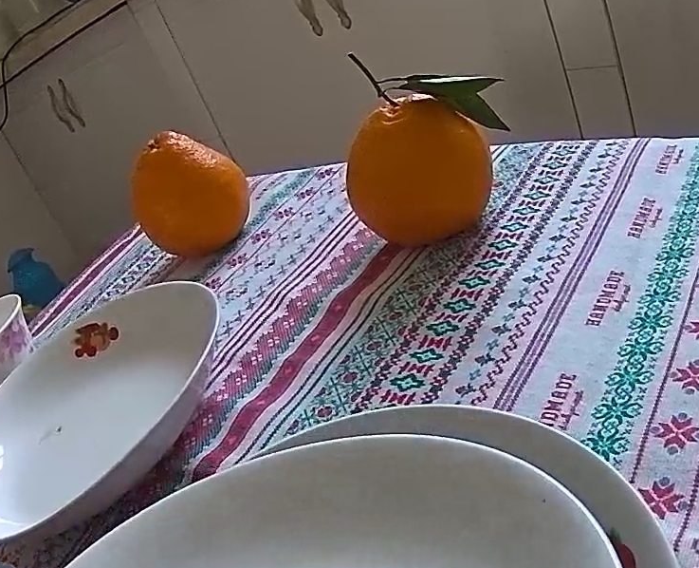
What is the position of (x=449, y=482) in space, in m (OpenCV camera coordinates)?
(0.023, 0.046, 0.160)

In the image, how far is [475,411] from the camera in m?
0.19

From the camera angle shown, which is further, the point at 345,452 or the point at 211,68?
the point at 211,68

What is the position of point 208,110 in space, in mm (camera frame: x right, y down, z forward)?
(-296, -368, 1431)

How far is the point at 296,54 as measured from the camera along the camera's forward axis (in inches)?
48.58

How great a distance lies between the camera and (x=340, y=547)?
0.17 metres

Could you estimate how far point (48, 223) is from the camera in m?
1.98

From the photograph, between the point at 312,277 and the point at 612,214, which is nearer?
the point at 612,214

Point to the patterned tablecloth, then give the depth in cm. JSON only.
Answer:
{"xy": [664, 294], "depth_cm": 27.6}

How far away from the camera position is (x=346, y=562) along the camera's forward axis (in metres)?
0.17

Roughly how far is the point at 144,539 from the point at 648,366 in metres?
0.18

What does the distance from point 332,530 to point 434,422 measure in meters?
0.04

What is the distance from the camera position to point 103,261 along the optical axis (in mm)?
606

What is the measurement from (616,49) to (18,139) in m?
1.60

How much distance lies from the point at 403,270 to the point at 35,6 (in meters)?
1.66

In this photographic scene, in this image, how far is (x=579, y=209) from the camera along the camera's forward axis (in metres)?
0.36

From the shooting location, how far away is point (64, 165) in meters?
1.82

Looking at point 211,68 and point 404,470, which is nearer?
point 404,470
